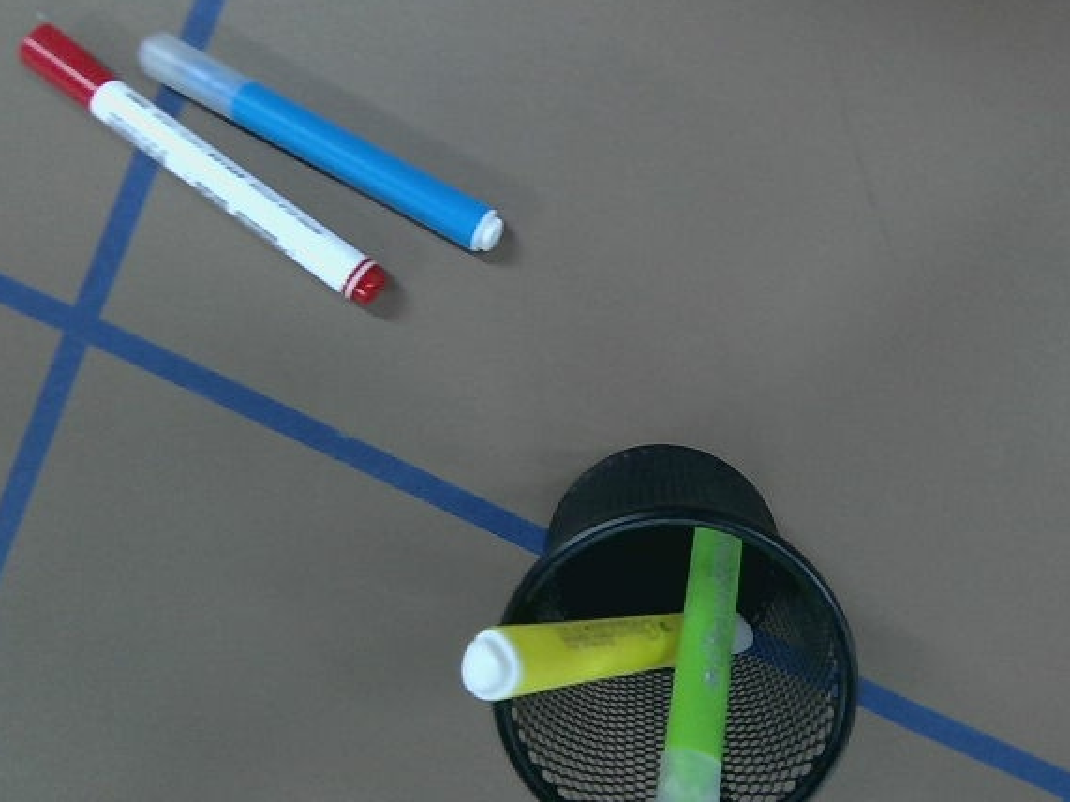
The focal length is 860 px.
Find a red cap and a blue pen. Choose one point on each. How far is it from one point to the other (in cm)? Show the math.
Red cap: at (51, 53), depth ≈ 28.7 cm
Blue pen: at (450, 212), depth ≈ 28.6 cm
Gap across the image ≈ 14.4 cm
Depth gap = 28.7 - 28.6 = 0.1 cm
Distance = √(gap across the image² + depth gap²) = √(14.4² + 0.1²) = 14.4 cm
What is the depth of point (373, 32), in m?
0.294
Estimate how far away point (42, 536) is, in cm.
31.7
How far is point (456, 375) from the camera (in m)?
0.304
